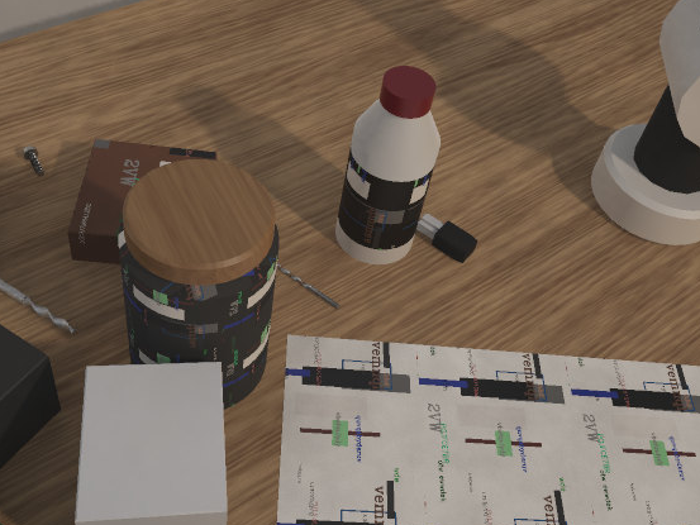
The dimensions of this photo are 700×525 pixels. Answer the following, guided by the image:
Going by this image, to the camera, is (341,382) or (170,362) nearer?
(170,362)

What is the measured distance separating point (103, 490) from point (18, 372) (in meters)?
0.09

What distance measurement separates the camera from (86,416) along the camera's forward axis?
39.6 centimetres

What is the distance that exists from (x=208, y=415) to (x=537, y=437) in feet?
0.66

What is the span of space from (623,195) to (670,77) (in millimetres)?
87

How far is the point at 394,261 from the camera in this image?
1.874 ft

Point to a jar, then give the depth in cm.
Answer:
[200,270], 38.7 cm

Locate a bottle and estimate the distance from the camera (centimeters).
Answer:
(389, 168), 50.3 centimeters

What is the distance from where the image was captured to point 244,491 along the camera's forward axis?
458 millimetres

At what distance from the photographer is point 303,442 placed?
480mm

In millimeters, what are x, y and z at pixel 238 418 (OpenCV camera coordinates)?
(-61, 86, 484)

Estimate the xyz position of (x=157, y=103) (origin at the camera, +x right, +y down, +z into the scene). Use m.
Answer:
(-0.139, -0.115, 0.639)

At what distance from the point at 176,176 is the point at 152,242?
0.139 feet

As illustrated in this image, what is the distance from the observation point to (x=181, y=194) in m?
0.41

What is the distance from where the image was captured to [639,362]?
54.6cm

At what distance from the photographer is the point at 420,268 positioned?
1.875ft

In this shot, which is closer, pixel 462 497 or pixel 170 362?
pixel 170 362

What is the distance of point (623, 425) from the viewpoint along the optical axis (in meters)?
0.51

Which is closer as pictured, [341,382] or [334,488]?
[334,488]

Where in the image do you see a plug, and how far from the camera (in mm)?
[448,238], 574 mm
